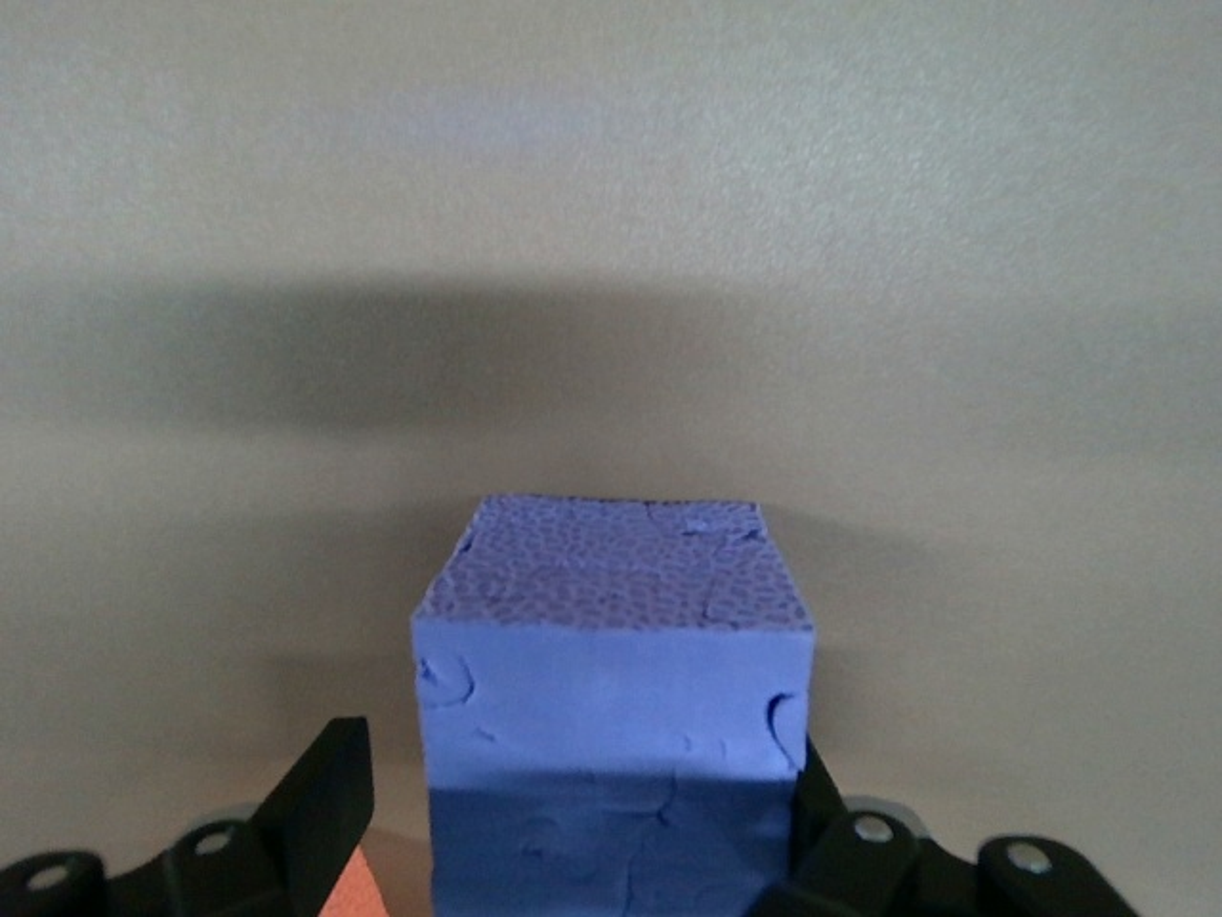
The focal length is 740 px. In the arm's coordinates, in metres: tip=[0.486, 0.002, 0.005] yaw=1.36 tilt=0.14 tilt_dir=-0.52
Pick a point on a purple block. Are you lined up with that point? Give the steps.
Purple block: at (617, 648)
Going straight down, the gripper lands at: (567, 730)
Offset right in the image: about 0.013 m
Offset up in the image: about 0.047 m
Image right, in the arm's axes = (cos(yaw), sin(yaw)) = (cos(1.36), sin(1.36)) = (0.209, 0.978)
Image up, in the arm's axes = (-sin(yaw), cos(yaw)) = (-0.978, 0.209)
Move = offset right * image right + offset up * image up = 0.013 * (0.209, 0.978) + 0.047 * (-0.978, 0.209) = (-0.043, 0.023) m
Target = tip + move = (0.486, 0.002) + (-0.043, 0.023) = (0.443, 0.025) m
Length of the move = sqrt((-0.043)^2 + 0.023^2) = 0.049 m
Lined up (within 0.02 m)? 0.049 >= 0.02, so no
